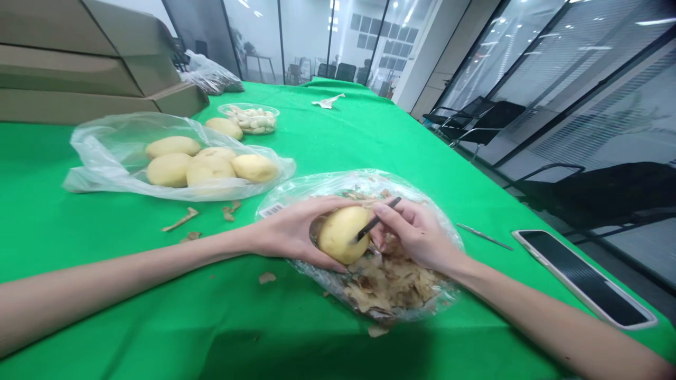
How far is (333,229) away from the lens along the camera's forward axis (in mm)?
179

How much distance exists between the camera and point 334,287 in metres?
0.16

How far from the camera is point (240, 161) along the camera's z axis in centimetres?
26.0

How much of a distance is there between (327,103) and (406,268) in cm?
94.3

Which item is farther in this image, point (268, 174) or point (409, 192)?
point (409, 192)

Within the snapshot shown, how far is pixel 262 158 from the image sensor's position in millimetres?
272

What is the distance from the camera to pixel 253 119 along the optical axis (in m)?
0.41

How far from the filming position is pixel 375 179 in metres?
0.33

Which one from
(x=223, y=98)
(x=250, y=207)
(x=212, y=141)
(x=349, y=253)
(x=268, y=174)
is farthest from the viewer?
(x=223, y=98)

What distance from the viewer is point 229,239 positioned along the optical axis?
6.15 inches

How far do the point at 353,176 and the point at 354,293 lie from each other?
235mm

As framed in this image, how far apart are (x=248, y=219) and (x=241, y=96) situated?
2.694 feet

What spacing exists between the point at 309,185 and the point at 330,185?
0.137 feet

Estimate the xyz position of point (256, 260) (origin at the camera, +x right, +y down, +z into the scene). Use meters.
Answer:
(-0.096, 0.105, 0.181)

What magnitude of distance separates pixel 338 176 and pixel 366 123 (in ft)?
1.67

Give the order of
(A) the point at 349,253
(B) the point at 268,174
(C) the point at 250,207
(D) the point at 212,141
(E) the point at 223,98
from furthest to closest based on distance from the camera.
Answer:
1. (E) the point at 223,98
2. (D) the point at 212,141
3. (B) the point at 268,174
4. (C) the point at 250,207
5. (A) the point at 349,253

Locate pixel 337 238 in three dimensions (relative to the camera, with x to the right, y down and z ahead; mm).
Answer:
(-8, 69, 172)

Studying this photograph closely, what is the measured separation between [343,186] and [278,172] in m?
0.12

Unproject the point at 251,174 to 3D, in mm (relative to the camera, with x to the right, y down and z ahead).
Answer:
(-142, -29, 253)

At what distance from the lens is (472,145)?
7.358 ft

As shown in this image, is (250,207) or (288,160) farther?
(288,160)

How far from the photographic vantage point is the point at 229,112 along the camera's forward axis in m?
0.42
